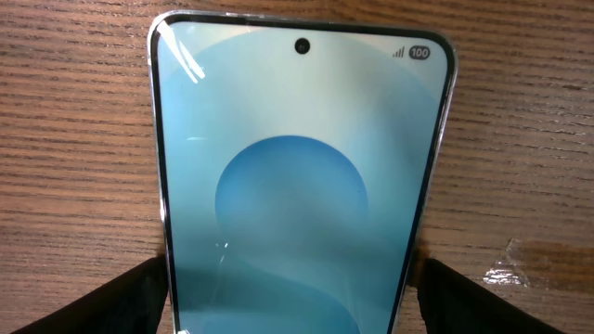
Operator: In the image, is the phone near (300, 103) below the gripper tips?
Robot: No.
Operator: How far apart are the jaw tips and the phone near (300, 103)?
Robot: That's about 5.4 cm.
